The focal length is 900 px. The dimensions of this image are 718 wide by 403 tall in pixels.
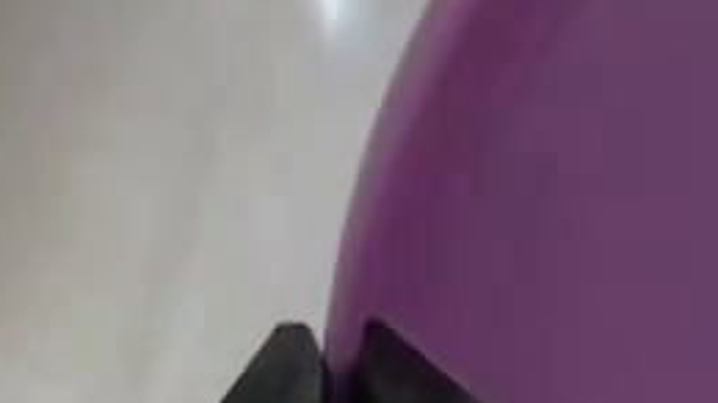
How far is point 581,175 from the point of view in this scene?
0.425ft

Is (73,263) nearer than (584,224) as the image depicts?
No

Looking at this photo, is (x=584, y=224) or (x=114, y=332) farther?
(x=114, y=332)

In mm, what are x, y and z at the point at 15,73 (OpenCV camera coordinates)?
(-118, -44, 295)

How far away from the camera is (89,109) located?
29.2 centimetres

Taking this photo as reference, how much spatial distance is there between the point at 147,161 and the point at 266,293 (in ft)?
0.194

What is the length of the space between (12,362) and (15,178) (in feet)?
0.200

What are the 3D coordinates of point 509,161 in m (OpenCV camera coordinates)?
(0.020, -0.005, 0.124)

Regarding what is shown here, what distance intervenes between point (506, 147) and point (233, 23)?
19.9 cm

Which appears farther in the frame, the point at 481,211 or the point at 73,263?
the point at 73,263

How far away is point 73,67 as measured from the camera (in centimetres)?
29.6

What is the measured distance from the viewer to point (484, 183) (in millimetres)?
123

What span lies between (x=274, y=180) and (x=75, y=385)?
0.293ft

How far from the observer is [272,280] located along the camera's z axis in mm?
279

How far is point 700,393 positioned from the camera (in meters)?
0.146

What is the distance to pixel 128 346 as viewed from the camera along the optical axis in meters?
0.270

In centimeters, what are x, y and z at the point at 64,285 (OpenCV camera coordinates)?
(-9.4, 2.7, 27.5)

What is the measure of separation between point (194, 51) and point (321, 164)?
2.33 inches

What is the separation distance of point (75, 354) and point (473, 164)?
0.614 feet

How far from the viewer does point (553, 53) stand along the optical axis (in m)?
0.125

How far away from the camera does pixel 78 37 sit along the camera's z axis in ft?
0.985
